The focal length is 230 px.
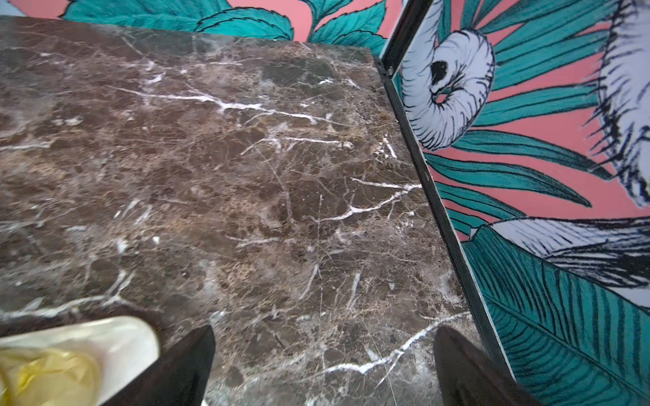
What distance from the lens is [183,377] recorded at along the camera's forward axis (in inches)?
2.98

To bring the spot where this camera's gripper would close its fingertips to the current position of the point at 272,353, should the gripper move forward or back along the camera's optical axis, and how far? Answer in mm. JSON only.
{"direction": "forward", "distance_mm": 137}

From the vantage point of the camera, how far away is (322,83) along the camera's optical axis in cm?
39.2

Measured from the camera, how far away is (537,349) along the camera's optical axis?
0.296 metres

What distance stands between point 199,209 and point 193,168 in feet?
0.174

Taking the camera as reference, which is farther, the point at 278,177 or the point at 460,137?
the point at 460,137

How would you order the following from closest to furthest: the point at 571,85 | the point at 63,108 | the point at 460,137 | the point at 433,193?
the point at 571,85 < the point at 63,108 < the point at 460,137 < the point at 433,193

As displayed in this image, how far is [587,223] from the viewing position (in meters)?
0.238

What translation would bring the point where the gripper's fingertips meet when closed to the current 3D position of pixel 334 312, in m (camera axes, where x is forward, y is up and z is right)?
(0.165, -0.060, 0.014)

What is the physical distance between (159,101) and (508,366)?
23.66 inches

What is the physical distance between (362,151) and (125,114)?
12.71 inches

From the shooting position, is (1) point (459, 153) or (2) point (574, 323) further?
(1) point (459, 153)

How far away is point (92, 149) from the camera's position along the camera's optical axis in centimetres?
26.5

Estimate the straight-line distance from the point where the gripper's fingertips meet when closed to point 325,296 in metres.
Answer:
0.175

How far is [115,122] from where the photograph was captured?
284 mm

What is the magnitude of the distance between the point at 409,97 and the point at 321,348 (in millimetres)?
463

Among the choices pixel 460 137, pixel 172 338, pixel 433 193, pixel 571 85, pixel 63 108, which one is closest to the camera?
pixel 172 338

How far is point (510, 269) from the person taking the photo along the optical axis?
318mm

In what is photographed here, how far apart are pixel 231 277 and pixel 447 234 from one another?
0.324 meters

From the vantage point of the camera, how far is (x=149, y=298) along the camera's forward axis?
225 millimetres

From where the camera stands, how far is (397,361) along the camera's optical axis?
25.6 cm

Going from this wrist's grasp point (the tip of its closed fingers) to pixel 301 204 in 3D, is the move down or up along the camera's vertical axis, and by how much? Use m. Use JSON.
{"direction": "up", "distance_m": 0.055}

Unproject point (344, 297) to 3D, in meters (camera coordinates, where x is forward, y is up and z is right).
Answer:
(0.269, -0.098, 0.027)

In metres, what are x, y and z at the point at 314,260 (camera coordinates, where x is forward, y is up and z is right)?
(0.277, -0.058, -0.009)

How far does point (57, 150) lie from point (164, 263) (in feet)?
0.578

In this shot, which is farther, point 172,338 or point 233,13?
point 233,13

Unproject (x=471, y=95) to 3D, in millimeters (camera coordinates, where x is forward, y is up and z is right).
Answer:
(346, 161, 227)
